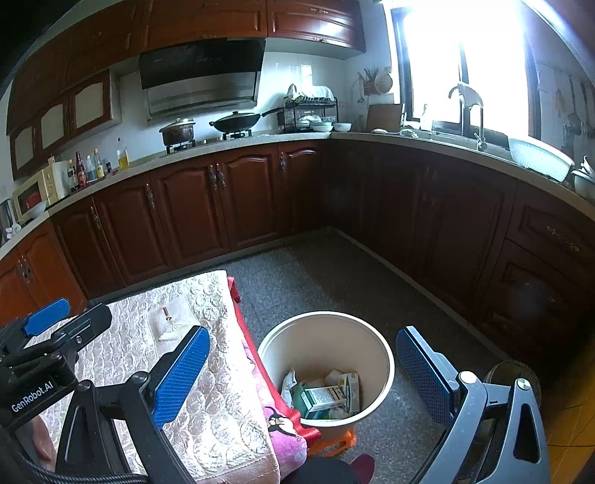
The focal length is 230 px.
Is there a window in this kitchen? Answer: Yes, there is.
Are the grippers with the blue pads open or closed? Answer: The grippers are open.
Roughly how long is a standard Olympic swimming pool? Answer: 50 metres
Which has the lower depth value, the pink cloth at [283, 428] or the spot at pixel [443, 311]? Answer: The pink cloth at [283, 428]
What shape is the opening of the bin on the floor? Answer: The bin's opening is round.
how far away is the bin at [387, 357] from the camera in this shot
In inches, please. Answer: ~16.1 inches
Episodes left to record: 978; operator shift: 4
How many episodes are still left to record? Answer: There are 978 episodes left to record.
